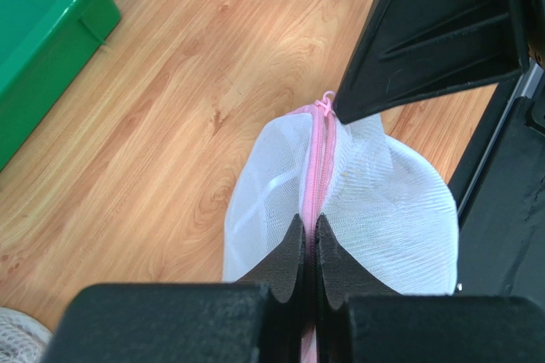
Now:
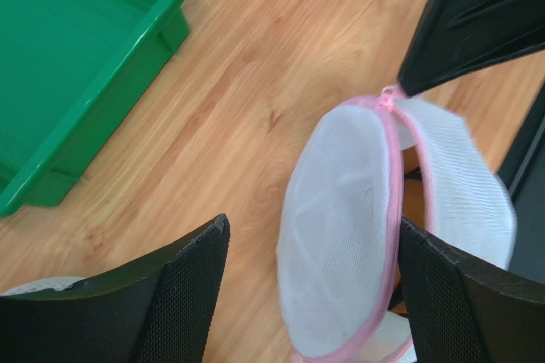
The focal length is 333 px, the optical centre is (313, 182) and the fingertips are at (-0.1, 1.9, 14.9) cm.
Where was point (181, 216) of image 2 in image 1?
[115, 230]
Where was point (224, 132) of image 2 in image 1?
[164, 134]
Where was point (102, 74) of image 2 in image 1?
[7, 67]
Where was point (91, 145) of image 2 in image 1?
[0, 151]
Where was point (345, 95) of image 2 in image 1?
[297, 94]
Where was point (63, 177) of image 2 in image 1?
out of view
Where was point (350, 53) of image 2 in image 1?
[303, 47]
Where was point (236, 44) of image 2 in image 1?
[176, 34]
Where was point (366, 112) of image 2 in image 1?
[298, 119]
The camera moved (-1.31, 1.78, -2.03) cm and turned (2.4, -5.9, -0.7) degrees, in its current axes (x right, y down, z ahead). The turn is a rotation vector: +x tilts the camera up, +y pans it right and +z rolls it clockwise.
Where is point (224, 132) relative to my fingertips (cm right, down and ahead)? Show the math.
Same point in image 1: (164, 134)
Lens distortion: small, but the parallax is too slight for a reliable depth
Estimated depth ≈ 31.6 cm
Right of the camera = (x − centre x) × depth / focal length = (224 − 313) × 31.6 / 333 = -8.4 cm
Down from the camera = (y − centre y) × depth / focal length = (132 − 182) × 31.6 / 333 = -4.7 cm
Offset = (right, down, depth) − fingertips = (-8.4, -4.7, 31.6) − (-0.1, 1.9, 14.9) = (-8.3, -6.6, 16.7) cm
Between the fingers? no
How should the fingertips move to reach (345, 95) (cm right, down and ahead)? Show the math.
Same point in image 1: (297, 94)
Lens distortion: small
Corrected for the turn = (297, 94) rotated by (-2.4, 5.9, 0.7) degrees = (332, 109)
Parallax in y = 109 − 95 = 14 px
Pixels from centre = 109 − 182 = -73 px
Depth = (focal length × move down − pixels from centre × move ahead) / parallax = (333 × 1.78 − (-73) × (-2.03)) / 14 = (592.74 − 148.19) / 14 = 444.55 / 14 = 31.8 cm
Right of the camera = (x − centre x) × depth / focal length = (345 − 313) × 31.8 / 333 = 3.1 cm
Down from the camera = (y − centre y) × depth / focal length = (95 − 182) × 31.8 / 333 = -8.3 cm
Offset = (right, down, depth) − fingertips = (3.1, -8.3, 31.8) − (-0.1, 1.9, 14.9) = (3.2, -10.2, 16.9) cm
Between the fingers? no
